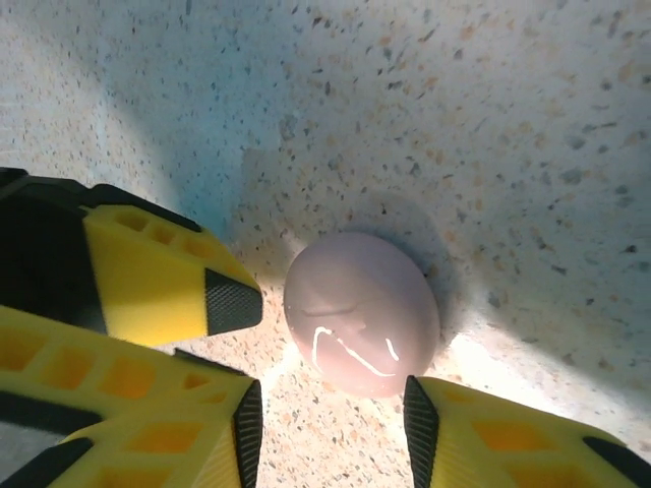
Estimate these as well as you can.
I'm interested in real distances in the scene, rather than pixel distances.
Q1. Any idea how far the spot at pixel (151, 394) is from the spot at pixel (275, 309)?
A1. 74mm

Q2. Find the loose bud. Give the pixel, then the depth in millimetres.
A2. I don't see the loose bud anywhere in the frame.

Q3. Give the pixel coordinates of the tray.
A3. I can't spot any tray.

Q4. Find the case and give the pixel.
A4. (361, 310)

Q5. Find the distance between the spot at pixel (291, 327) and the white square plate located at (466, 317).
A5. The camera can't see the white square plate from here.

